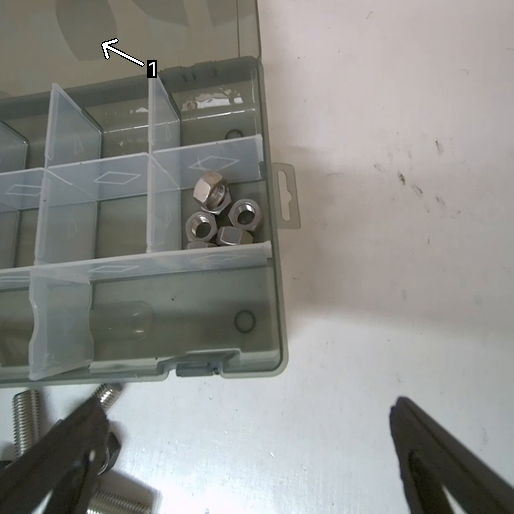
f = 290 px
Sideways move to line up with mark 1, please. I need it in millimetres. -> Left 144 millimetres.
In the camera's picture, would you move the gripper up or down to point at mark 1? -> Up.
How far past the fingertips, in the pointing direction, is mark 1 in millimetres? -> Roughly 286 millimetres.
